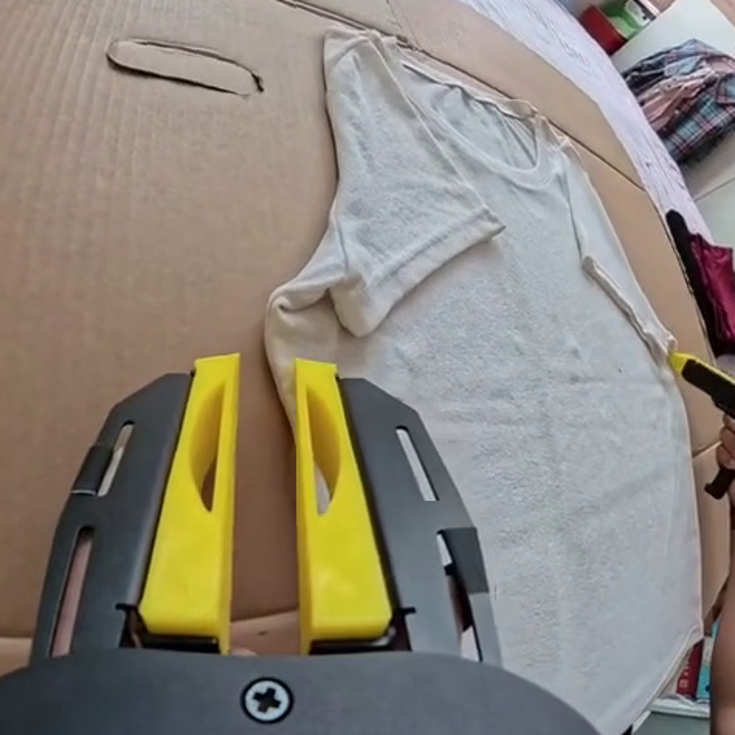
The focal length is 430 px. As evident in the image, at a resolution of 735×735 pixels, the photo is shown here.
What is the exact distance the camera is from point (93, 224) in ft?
0.87

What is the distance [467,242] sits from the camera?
1.551 ft

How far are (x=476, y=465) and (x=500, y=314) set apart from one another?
177mm

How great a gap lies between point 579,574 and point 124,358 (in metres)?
0.52

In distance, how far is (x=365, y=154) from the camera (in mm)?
433

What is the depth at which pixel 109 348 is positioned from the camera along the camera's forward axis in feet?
0.82

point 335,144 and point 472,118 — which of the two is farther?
point 472,118

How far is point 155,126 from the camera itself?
31.9 cm

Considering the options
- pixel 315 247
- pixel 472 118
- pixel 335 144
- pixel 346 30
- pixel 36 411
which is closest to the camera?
pixel 36 411

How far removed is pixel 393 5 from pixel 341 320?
731mm

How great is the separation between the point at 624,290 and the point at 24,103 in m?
0.90

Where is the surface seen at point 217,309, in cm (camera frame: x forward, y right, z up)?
(30.2, -10.8, 4.3)

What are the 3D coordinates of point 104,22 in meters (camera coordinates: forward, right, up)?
(0.321, -0.256, 0.381)

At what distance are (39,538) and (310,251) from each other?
11.92 inches

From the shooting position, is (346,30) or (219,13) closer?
(219,13)

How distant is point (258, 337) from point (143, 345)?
8.5cm

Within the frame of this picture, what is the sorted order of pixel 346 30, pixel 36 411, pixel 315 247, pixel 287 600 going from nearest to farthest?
1. pixel 36 411
2. pixel 287 600
3. pixel 315 247
4. pixel 346 30

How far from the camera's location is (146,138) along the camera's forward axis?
1.018ft

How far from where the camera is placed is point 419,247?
427 mm

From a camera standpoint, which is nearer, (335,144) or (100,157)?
(100,157)

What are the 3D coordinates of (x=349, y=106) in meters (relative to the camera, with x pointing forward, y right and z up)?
(0.444, -0.007, 0.293)

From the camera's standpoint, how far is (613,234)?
31.07 inches

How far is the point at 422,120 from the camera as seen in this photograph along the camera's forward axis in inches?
20.85
